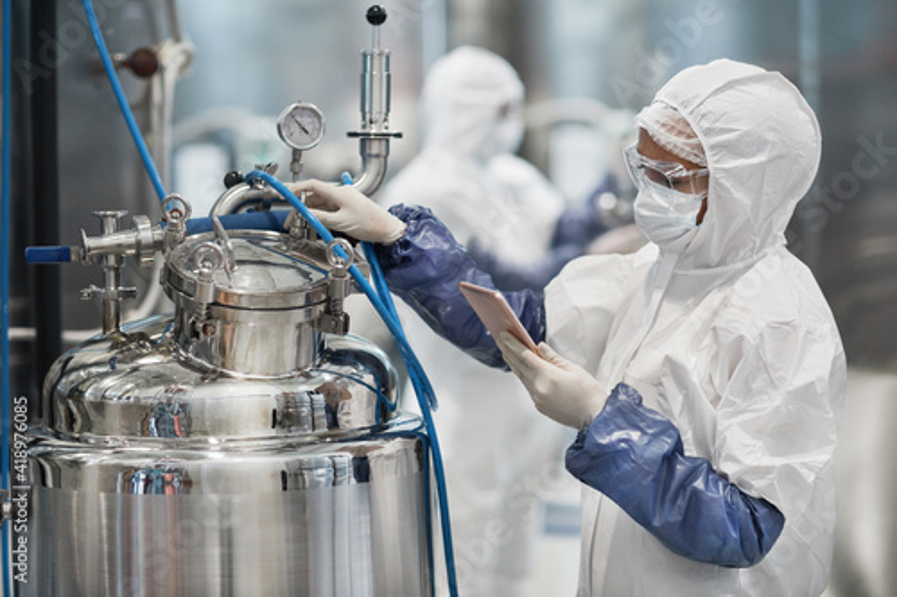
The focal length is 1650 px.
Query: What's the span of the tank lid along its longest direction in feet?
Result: 0.9 feet.
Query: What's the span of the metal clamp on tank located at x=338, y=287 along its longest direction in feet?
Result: 0.5 feet.
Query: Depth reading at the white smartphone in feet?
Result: 9.3 feet.
